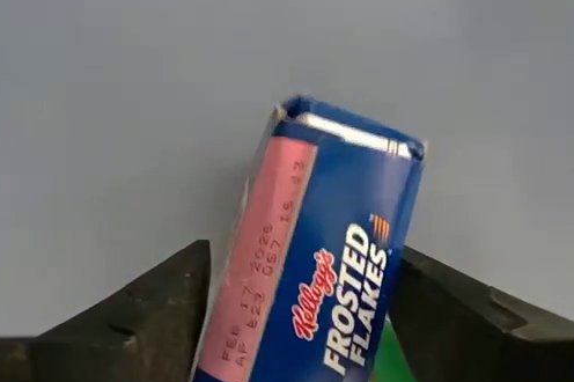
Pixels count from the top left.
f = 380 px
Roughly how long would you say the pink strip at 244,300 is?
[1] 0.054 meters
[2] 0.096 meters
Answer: 1
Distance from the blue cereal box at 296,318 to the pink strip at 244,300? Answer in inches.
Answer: 0.5 inches
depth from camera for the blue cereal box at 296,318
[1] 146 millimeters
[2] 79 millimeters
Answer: 2
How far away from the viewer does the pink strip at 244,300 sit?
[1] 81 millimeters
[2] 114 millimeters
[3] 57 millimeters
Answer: 1
